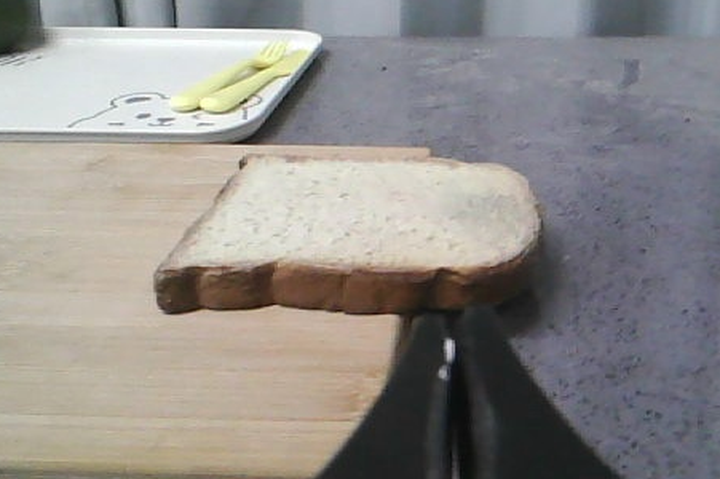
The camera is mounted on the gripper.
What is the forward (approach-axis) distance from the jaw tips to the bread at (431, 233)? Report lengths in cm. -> Something like 17.9cm.
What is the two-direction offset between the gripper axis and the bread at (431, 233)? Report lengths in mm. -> It's 10mm left and 65mm down in the gripper's frame.
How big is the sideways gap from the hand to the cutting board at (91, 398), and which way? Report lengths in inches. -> About 4.4in left.
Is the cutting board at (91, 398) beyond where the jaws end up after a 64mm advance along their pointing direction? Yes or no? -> yes
